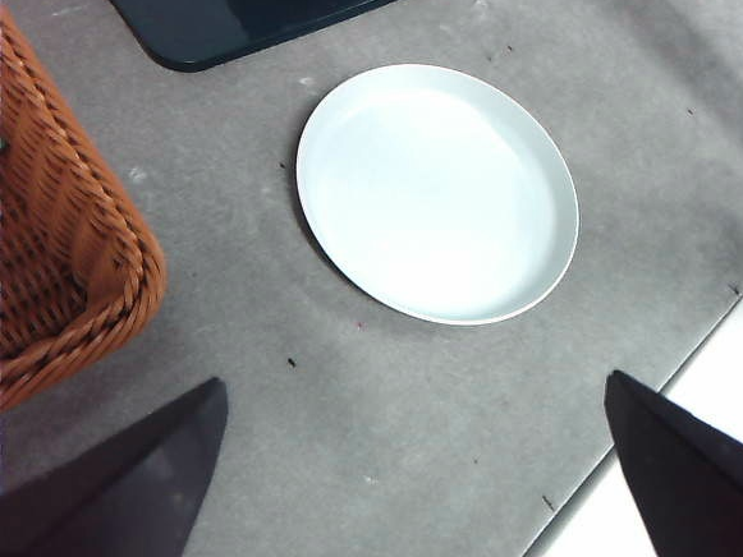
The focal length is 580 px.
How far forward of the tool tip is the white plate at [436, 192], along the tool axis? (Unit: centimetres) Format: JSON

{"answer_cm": 26.4}

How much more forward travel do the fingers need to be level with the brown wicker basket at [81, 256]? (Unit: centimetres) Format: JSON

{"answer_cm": 15.1}

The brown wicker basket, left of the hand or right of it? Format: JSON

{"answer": "left"}

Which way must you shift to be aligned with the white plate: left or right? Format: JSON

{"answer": "right"}

